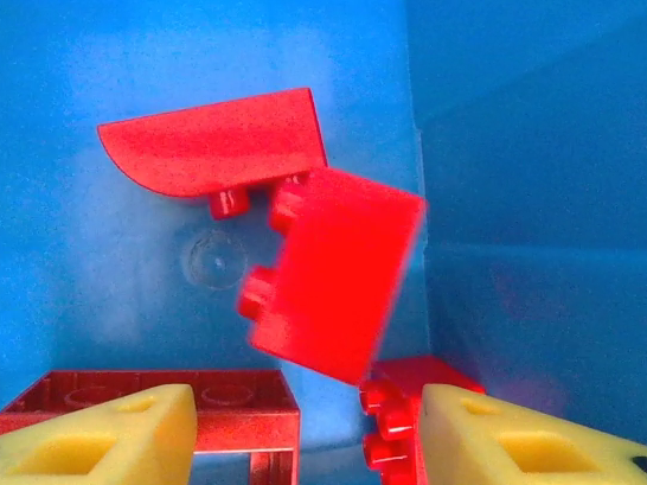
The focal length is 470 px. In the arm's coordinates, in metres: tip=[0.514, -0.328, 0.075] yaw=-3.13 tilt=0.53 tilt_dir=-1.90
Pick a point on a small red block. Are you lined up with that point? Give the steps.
Small red block: pixel (351, 225)
Going straight down, the gripper lands at: (295, 390)
Offset right in the image ≈ 0.008 m
Offset up in the image ≈ 0.037 m
Image right, in the arm's axes = (cos(yaw), sin(yaw)) = (cos(-3.13), sin(-3.13)) = (-1.000, -0.012)
Image up, in the arm's axes = (-sin(yaw), cos(yaw)) = (0.012, -1.000)
Move = offset right * image right + offset up * image up = 0.008 * (-1.000, -0.012) + 0.037 * (0.012, -1.000) = (-0.008, -0.037) m
New position = tip + move = (0.514, -0.328) + (-0.008, -0.037) = (0.506, -0.365) m
Length of the move = sqrt((-0.008)^2 + (-0.037)^2) = 0.038 m
Lined up (within 0.02 m)? 0.038 >= 0.02, so no
